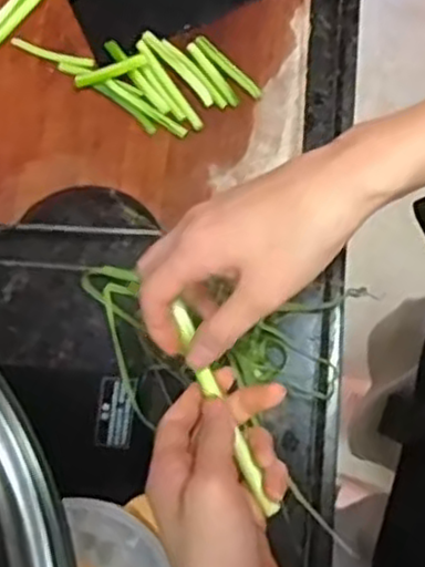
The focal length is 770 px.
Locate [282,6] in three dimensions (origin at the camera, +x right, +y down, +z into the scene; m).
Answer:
(0.051, -0.200, 0.537)

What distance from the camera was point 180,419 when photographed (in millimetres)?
407

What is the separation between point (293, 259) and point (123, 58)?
0.829 feet

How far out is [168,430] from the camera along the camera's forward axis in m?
0.404

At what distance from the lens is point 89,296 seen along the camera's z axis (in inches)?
20.77

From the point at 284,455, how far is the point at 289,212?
208 millimetres

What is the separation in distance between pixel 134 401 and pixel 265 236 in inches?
7.81

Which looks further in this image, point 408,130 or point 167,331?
point 167,331

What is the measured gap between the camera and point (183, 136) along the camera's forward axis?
1.708 ft

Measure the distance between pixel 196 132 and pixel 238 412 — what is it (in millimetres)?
206

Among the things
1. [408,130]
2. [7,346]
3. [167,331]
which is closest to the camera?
[408,130]

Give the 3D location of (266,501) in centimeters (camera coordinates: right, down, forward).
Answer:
(2.7, 10.8, 38.9)

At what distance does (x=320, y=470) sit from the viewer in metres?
0.493

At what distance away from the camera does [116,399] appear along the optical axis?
1.652ft

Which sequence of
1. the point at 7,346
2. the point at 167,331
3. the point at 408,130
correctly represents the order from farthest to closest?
the point at 7,346 > the point at 167,331 > the point at 408,130

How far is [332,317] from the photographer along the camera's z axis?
51.1 cm

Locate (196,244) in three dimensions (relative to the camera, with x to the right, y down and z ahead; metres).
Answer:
(-0.007, -0.019, 0.364)

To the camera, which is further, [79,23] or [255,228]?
[79,23]

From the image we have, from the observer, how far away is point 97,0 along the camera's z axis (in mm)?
542

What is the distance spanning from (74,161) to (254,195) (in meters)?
0.201

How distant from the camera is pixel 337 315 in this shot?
514 millimetres

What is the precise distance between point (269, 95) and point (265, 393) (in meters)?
0.223
